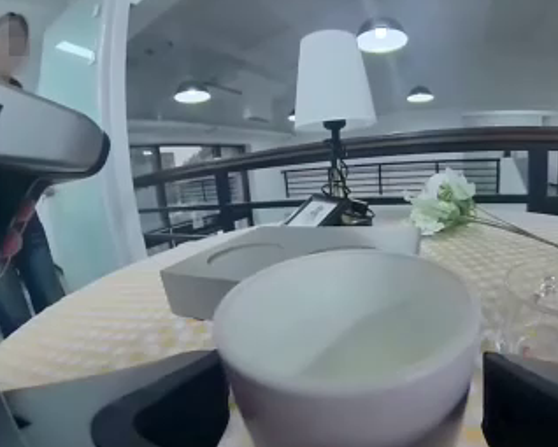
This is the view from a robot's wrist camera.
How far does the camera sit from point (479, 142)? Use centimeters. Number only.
63.3
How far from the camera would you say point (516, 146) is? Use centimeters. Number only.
56.9
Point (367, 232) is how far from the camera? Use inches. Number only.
11.8
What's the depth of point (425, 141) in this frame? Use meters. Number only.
0.733
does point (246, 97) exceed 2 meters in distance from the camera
Yes
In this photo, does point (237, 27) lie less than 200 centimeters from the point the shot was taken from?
No
